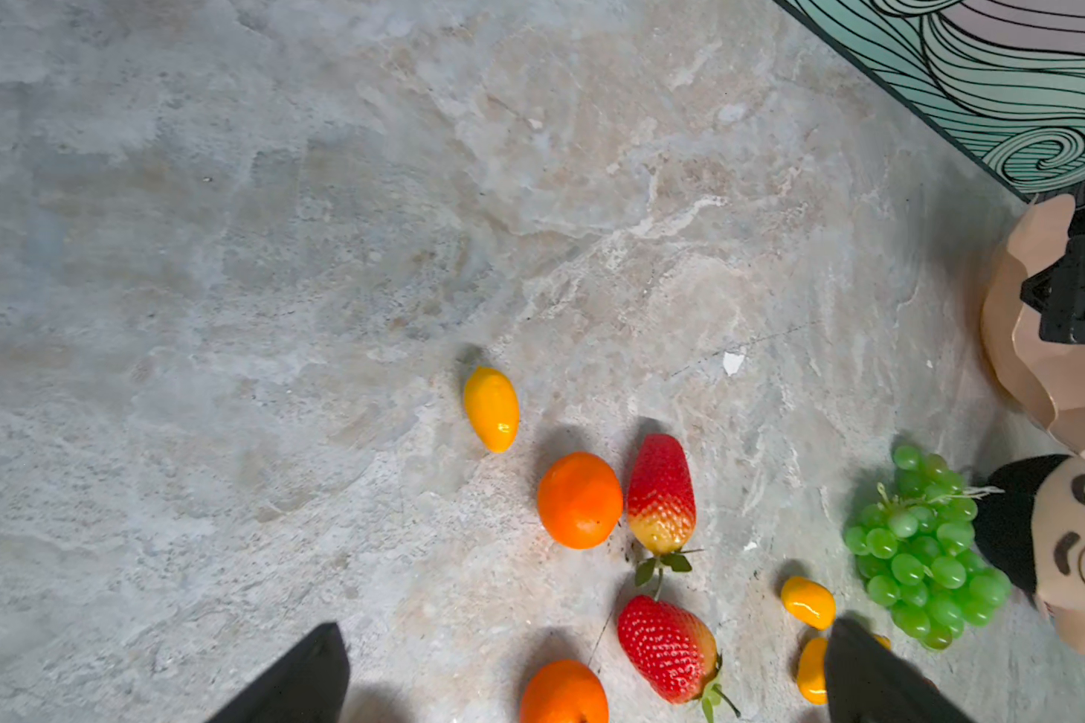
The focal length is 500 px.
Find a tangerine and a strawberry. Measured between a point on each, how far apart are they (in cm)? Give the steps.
Tangerine: at (565, 700), depth ≈ 22.3 cm
Strawberry: at (665, 637), depth ≈ 25.4 cm
Difference in the image plane ≈ 5.0 cm
Depth difference = 25.4 − 22.3 = 3.1 cm
Total distance = √(difference in the image plane² + depth difference²) = √(5.0² + 3.1²) = 5.9 cm
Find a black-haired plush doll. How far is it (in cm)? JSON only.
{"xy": [1056, 535], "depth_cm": 40.2}
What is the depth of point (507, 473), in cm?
25.3
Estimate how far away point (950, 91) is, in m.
0.54
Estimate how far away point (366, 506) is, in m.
0.22
